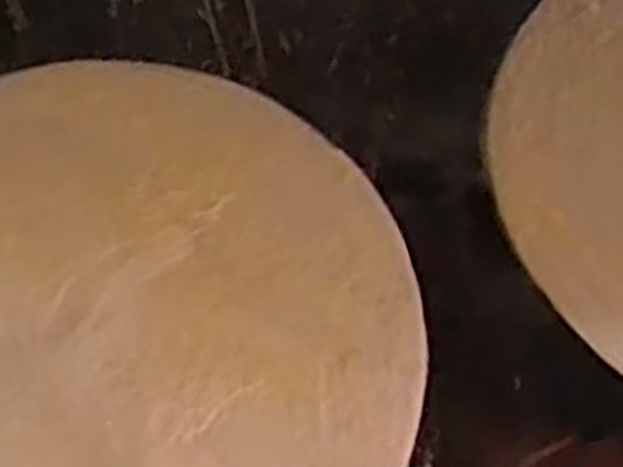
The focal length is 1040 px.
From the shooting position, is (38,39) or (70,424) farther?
(38,39)

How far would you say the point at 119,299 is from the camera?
0.608 meters

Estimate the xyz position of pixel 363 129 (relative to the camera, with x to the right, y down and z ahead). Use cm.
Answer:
(6.2, -12.6, 129.4)

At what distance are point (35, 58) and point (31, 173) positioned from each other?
0.488m

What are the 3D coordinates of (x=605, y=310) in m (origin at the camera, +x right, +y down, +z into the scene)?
(0.174, 0.047, 0.643)

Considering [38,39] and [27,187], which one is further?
[38,39]

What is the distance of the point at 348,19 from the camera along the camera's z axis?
43.07 inches

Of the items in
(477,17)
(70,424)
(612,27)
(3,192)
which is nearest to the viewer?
(70,424)

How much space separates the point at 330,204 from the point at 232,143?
0.074m

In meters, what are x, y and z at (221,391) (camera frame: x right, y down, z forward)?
(-0.051, 0.090, 0.586)

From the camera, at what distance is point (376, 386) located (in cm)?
59.0

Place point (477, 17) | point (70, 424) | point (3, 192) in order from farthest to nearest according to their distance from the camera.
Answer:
1. point (477, 17)
2. point (3, 192)
3. point (70, 424)

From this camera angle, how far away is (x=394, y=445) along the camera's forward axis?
583 mm

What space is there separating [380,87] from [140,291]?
634 millimetres

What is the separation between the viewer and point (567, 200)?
2.204 feet

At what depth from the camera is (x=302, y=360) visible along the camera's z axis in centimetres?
59.6

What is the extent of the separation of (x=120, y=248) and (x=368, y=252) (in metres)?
0.150

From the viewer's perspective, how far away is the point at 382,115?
4.132ft

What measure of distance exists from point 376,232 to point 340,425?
0.126 meters

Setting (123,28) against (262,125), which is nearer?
(262,125)

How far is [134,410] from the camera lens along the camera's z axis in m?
0.577

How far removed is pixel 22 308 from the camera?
60.0cm

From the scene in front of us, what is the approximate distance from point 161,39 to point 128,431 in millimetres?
635
